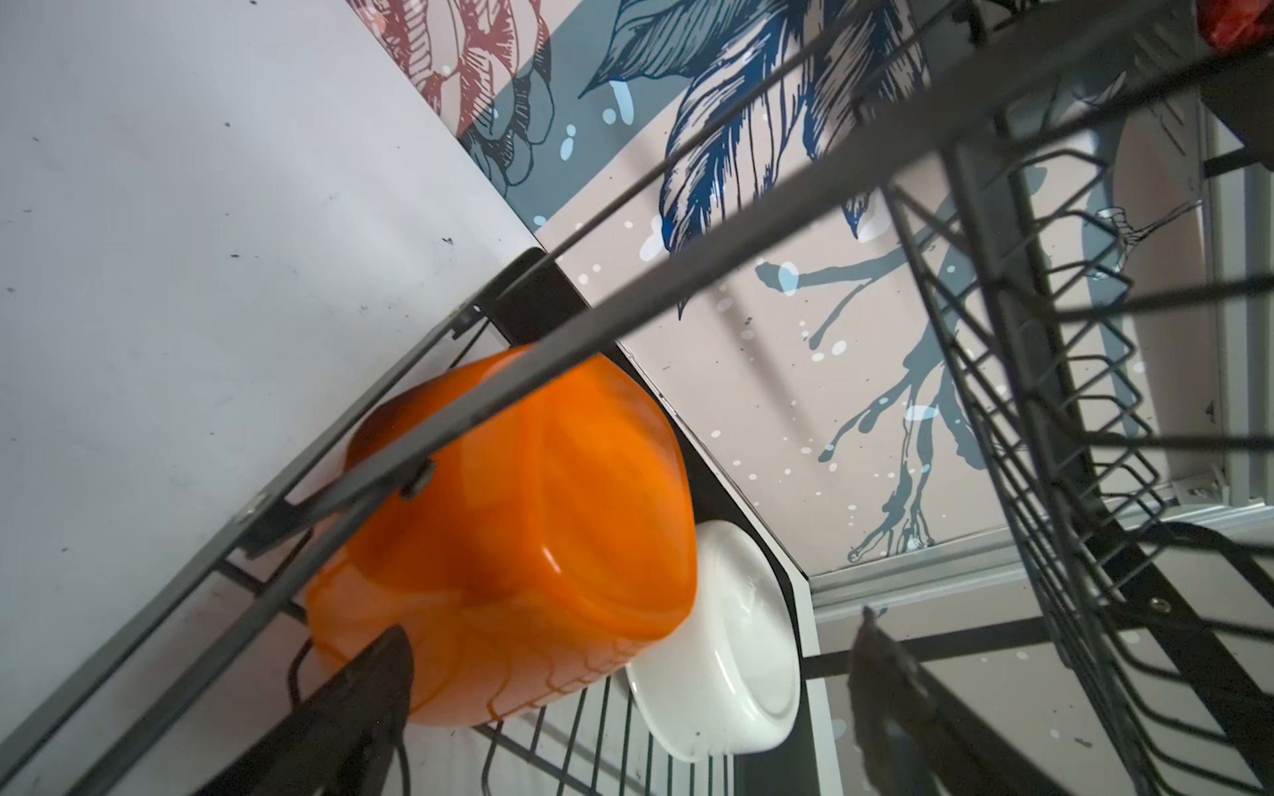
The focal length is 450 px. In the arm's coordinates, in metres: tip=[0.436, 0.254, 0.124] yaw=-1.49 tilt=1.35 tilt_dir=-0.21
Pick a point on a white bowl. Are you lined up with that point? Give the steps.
White bowl: at (714, 681)
Where the gripper would land, going straight down: (347, 713)
Offset right in the picture: about 0.121 m
Offset up in the picture: about 0.018 m
Picture right, in the arm's axes = (cos(yaw), sin(yaw)) = (cos(-1.49), sin(-1.49)) = (0.081, -0.997)
Picture up, in the arm's axes = (-sin(yaw), cos(yaw)) = (0.997, 0.081)
Move = offset right * picture right + offset up * picture up = 0.121 * (0.081, -0.997) + 0.018 * (0.997, 0.081) = (0.028, -0.119) m
Goal = tip + move = (0.436, 0.254) + (0.028, -0.119) = (0.464, 0.135) m
Distance to move = sqrt(0.028^2 + (-0.119)^2) = 0.122 m
Lined up (within 0.02 m)? 0.122 >= 0.02, so no
